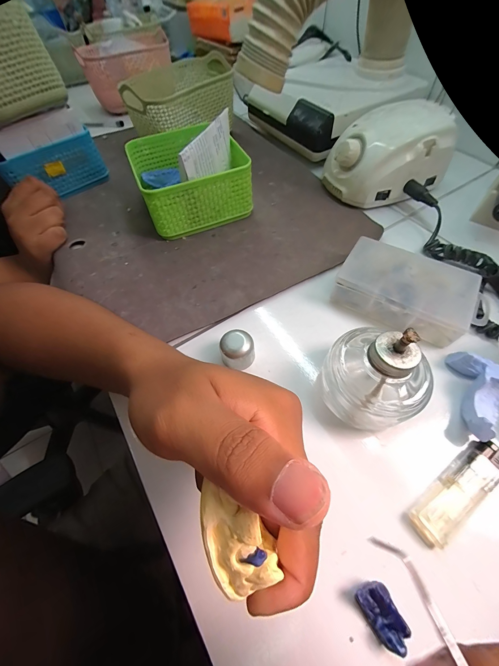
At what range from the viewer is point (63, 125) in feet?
1.127

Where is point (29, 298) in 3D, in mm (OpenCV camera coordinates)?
(-181, -28, 215)

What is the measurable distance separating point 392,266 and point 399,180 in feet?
0.477

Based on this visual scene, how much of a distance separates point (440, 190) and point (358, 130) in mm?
147

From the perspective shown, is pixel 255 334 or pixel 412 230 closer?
pixel 255 334

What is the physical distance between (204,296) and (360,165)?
247 mm

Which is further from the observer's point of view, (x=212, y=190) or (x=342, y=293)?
(x=212, y=190)

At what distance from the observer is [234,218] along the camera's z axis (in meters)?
0.338

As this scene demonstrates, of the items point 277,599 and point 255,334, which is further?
point 255,334

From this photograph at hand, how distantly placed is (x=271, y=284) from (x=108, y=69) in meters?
0.513

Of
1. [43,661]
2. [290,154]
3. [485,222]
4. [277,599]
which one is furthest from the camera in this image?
[290,154]

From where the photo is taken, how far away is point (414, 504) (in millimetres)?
181

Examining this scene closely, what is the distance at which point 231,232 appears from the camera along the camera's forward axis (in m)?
0.336

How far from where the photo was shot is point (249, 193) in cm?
32.3

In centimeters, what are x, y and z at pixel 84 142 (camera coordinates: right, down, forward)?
(-22.6, -26.0, 35.8)

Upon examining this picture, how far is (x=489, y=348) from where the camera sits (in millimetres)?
240

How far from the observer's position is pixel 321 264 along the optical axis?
0.297 metres

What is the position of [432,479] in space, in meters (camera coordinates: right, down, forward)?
(0.132, 0.105, 0.189)

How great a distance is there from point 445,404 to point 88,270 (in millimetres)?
379

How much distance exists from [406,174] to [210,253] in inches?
10.11

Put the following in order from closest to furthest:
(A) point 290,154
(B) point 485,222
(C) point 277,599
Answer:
(C) point 277,599 → (B) point 485,222 → (A) point 290,154

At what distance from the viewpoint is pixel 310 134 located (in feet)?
1.200

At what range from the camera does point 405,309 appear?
0.231 m
